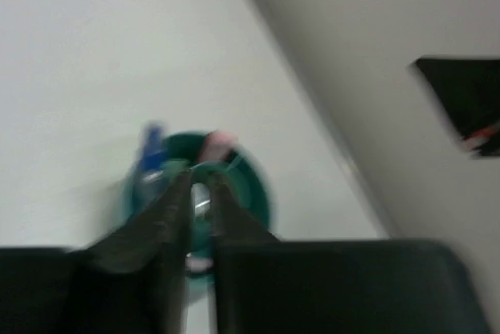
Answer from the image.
Query: How deep is the round teal plastic divider cup seen at (x=183, y=146) relative to the fingertips, in the gripper's pointing direction?
Result: It's 17.7 centimetres.
Query: For the round teal plastic divider cup seen at (x=183, y=146), what's the left/right correction for the gripper?
Result: Maybe 2.7 centimetres to the left.
